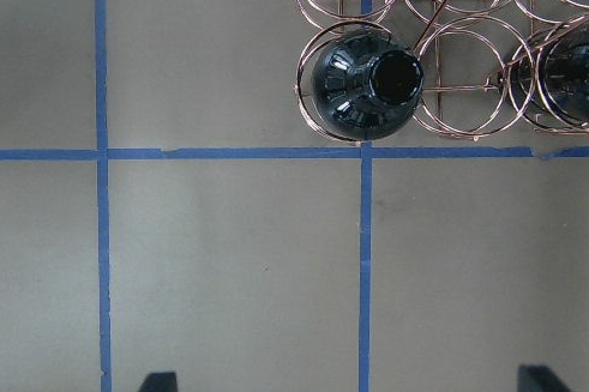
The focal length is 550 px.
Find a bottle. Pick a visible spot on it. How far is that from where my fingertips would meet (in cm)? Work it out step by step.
Where the fingertips would meet: pixel (344, 381), depth: about 16.0 cm
Bottle: pixel (367, 77), depth: about 26.1 cm
Forward = object depth - fingertip depth = 26.1 - 16.0 = 10.1 cm
Right of the fingertips: about 1.8 cm
Down from the fingertips: about -10.5 cm
Total distance = sqrt(forward^2 + right^2 + down^2) = sqrt(10.1^2 + 1.8^2 + (-10.5)^2) = 14.7 cm
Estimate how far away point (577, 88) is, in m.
0.36
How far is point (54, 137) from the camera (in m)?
0.51
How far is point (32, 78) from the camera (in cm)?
50.6
